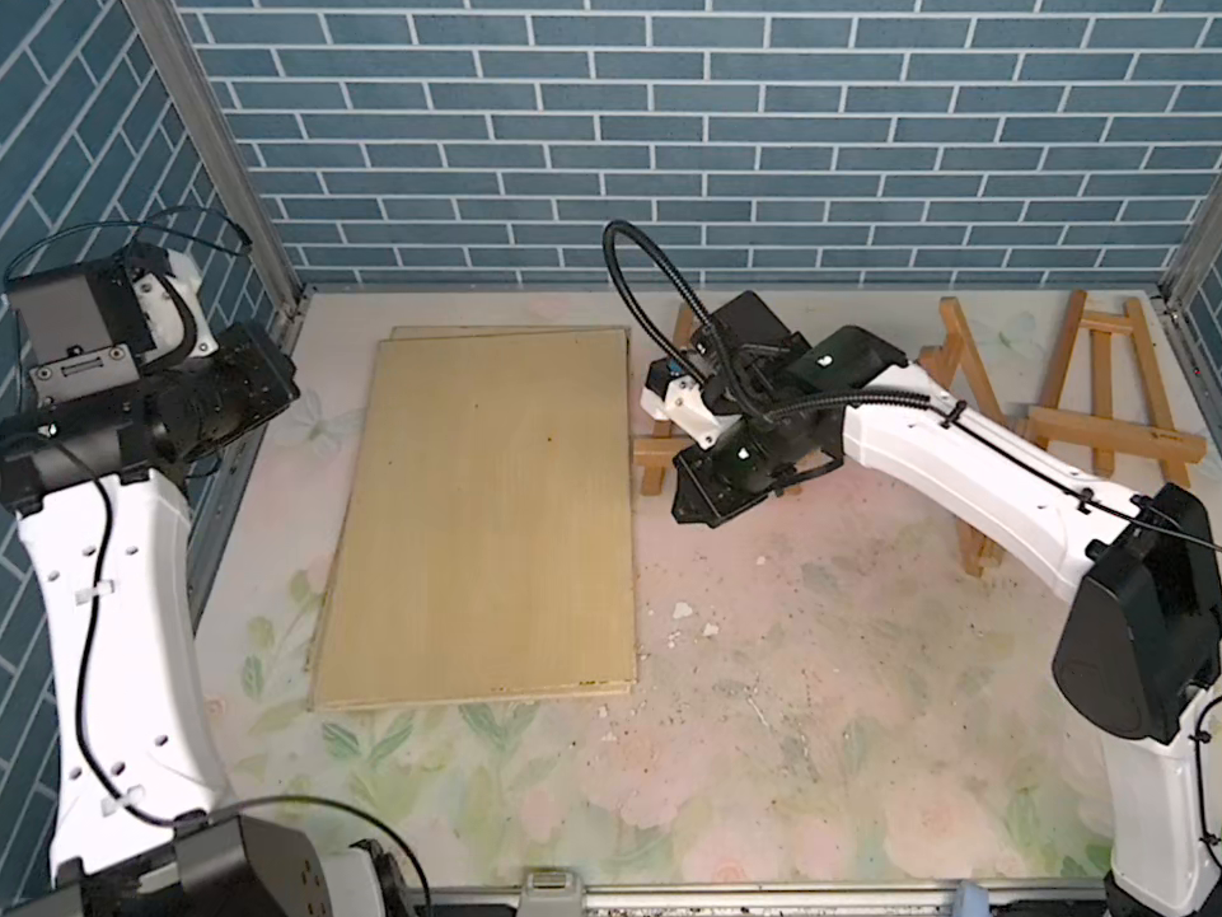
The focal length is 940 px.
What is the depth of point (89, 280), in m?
0.529
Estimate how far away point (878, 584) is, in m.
0.965
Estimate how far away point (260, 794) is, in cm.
83.4
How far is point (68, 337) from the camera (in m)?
0.519
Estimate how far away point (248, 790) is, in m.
0.834
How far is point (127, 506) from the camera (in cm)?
45.7
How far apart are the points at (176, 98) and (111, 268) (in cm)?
56.7
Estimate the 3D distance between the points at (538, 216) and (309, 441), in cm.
38.4
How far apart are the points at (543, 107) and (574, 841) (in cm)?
75.1
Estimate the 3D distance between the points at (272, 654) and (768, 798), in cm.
49.8
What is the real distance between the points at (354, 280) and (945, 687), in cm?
90.2
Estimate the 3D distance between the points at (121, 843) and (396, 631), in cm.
53.0
